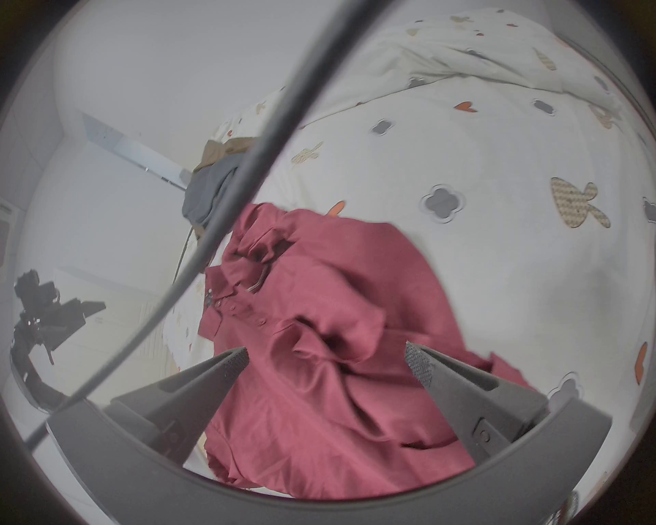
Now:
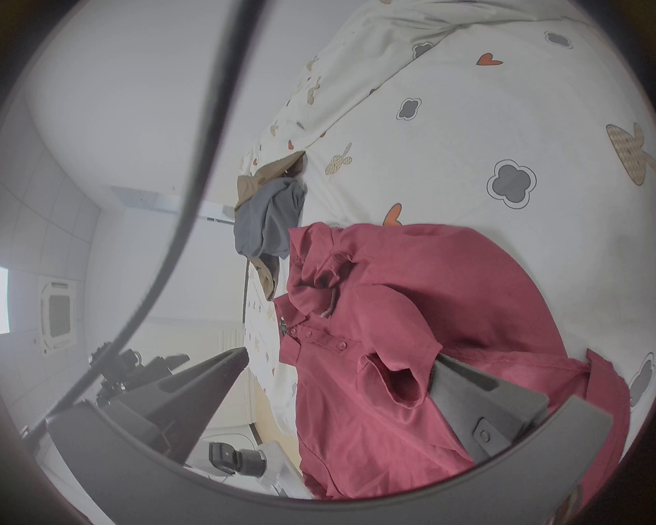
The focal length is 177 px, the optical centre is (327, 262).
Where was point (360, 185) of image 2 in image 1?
[317, 179]
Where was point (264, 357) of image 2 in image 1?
[184, 333]
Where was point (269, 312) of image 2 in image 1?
[198, 286]
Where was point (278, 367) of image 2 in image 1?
[196, 342]
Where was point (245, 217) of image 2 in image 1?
[201, 181]
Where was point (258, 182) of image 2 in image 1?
[225, 150]
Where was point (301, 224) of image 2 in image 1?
[254, 201]
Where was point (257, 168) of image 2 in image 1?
[229, 138]
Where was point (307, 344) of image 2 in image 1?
[229, 317]
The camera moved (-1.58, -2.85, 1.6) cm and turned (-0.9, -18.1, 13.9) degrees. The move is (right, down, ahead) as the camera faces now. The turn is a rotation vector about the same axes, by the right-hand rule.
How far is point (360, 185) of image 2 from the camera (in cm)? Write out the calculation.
Same point in image 1: (317, 179)
Lens distortion: small
With the camera's turn undone = (317, 179) rotated by (0.9, 18.1, -13.9) degrees = (353, 172)
Parallax in y = 172 - 185 = -13 px
Pixels from centre = 172 - 262 = -90 px
Depth = (focal length × move down - pixels from centre × move ahead) / parallax = (177 × (-2.85) - (-90) × 1.6) / (-13) = (-504.45 - (-144)) / (-13) = -360.45 / (-13) = 27.7 cm
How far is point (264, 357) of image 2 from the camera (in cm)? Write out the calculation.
Same point in image 1: (184, 333)
Lens distortion: too large to triangulate
Depth ≈ 60.9 cm
